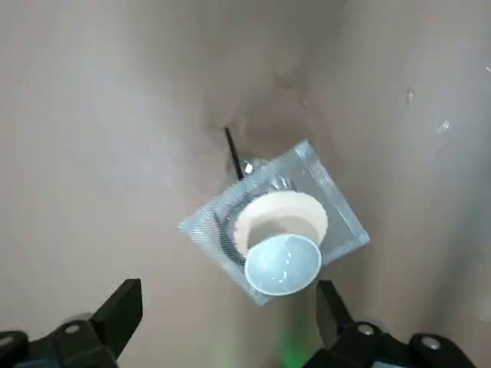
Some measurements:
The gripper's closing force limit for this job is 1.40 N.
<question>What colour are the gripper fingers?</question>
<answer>The gripper fingers are black.</answer>
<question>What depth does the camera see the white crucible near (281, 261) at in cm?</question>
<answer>In this image, the depth of the white crucible near (281, 261) is roughly 25.1 cm.</answer>
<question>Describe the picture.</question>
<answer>Two small pale cups and a thin dark stick lie with a clear textured plastic bag on a shiny surface, with black gripper fingers at the bottom edge.</answer>
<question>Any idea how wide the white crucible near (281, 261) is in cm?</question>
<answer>The white crucible near (281, 261) measures 6.6 cm across.</answer>
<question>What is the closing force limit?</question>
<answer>The closing force limit is 1.40 N.</answer>
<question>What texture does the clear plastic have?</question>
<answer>It has a fine, bubbly or dimpled texture.</answer>
